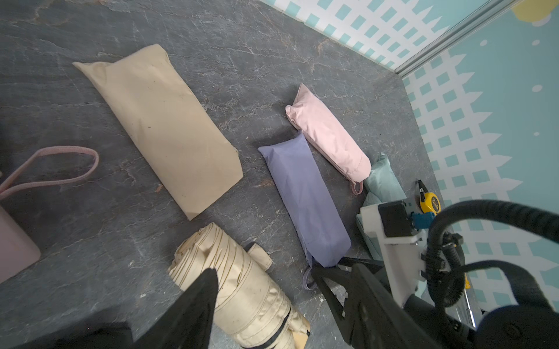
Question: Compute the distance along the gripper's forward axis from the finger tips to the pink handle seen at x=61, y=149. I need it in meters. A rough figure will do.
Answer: 0.08 m

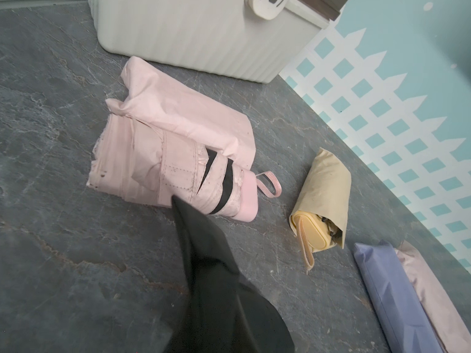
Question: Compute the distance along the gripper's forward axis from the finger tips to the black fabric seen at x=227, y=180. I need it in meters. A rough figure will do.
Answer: 0.10 m

